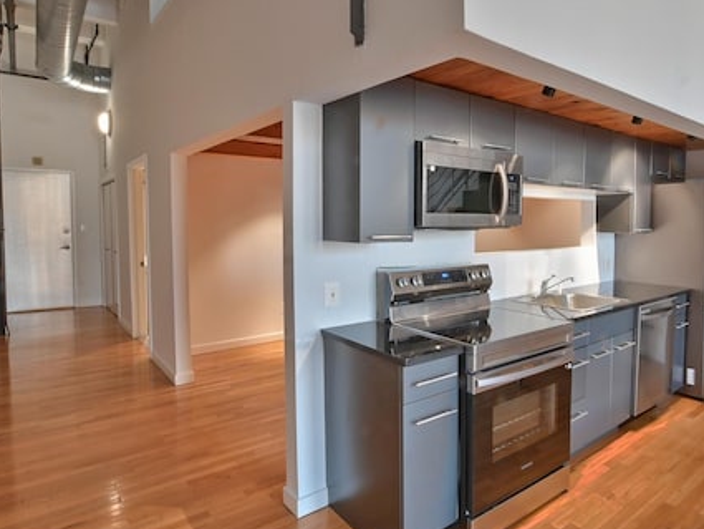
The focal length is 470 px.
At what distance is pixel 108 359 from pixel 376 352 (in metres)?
4.16

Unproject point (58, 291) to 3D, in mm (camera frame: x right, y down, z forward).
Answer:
(-4522, 393, 8185)

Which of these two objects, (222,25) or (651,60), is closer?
(651,60)

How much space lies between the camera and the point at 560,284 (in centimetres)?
340

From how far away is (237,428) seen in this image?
3.44 meters

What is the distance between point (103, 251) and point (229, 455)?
6197 mm

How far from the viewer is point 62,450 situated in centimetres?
329

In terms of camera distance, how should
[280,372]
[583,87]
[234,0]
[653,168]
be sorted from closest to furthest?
[583,87], [234,0], [653,168], [280,372]

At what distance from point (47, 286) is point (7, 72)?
10.3ft

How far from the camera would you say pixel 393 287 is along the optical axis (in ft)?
8.25

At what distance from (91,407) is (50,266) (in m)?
5.01

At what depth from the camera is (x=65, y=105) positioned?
7.93 m

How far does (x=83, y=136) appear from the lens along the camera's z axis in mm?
8085

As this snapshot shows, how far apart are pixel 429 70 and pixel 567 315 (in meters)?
1.54

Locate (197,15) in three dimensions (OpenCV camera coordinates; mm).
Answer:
(-1046, -1734, 3399)

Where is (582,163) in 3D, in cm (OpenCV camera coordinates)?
(162, -71, 310)

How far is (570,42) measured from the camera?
1.66 m

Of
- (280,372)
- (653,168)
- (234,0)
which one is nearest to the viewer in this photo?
(234,0)

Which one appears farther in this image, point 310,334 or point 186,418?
point 186,418

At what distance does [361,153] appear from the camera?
83.5 inches

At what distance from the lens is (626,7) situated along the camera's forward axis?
75.3 inches

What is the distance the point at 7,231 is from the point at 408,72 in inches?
316
